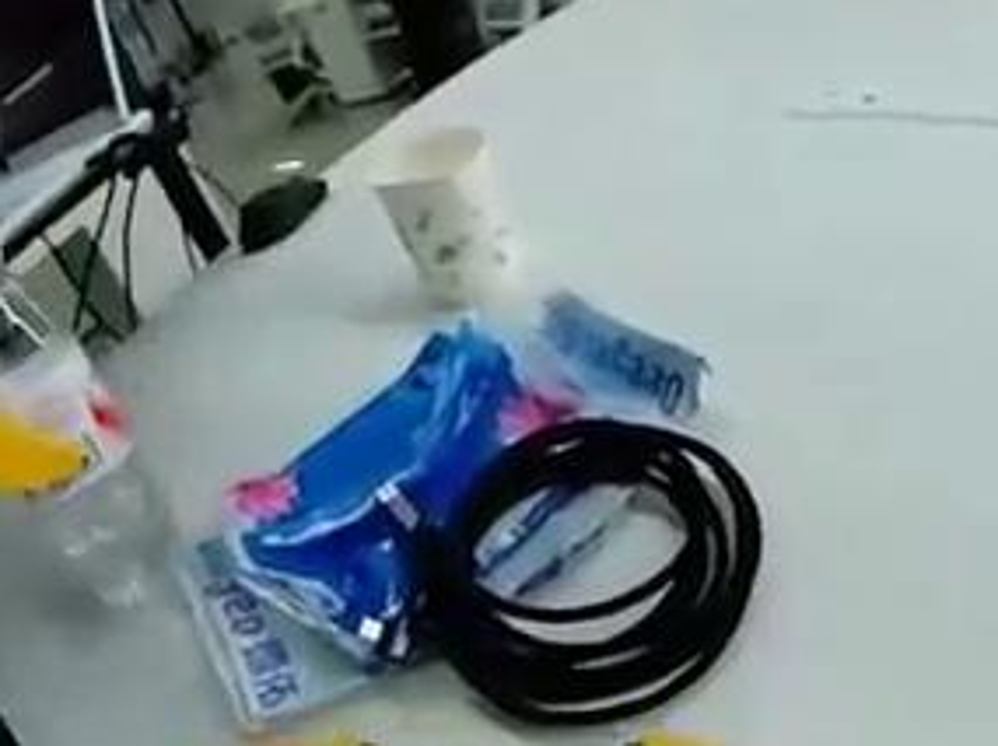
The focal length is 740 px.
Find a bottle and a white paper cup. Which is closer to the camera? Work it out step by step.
Bottle: pixel (19, 365), depth ≈ 24.4 cm
White paper cup: pixel (432, 183), depth ≈ 35.2 cm
Compare the depths: 24.4 < 35.2
Answer: bottle
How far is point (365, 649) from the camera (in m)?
0.226
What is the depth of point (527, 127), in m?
0.609
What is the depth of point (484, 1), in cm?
272.2
